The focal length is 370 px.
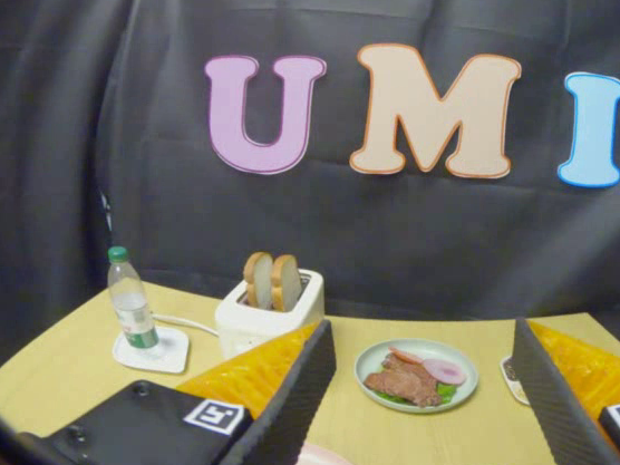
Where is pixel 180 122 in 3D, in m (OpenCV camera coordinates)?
(-0.328, -0.277, 0.803)

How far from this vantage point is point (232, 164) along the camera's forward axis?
81.4 cm

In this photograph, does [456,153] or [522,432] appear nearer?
[522,432]

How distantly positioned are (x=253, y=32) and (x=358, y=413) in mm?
858

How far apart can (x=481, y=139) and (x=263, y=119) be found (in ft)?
1.556

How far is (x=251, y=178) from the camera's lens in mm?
814

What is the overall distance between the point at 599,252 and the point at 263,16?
39.90 inches

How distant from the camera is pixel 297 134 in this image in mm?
760

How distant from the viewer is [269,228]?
84.0cm

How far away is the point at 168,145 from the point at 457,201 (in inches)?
27.30

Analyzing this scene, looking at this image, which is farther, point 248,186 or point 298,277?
point 248,186

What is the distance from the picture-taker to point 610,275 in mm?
667

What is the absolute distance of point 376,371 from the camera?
559mm

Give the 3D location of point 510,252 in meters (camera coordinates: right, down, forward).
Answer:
(0.439, 0.062, 0.727)

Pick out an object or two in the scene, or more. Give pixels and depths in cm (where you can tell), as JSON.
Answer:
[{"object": "white coaster", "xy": [155, 358], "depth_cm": 54.9}, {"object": "toaster", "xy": [268, 319], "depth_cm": 45.8}, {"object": "dish", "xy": [416, 375], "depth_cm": 50.6}, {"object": "table", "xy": [426, 447], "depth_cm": 39.6}, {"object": "bottle", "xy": [132, 302]}]

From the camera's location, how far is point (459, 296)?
0.788m

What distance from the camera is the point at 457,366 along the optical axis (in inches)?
21.71

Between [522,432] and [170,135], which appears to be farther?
[170,135]
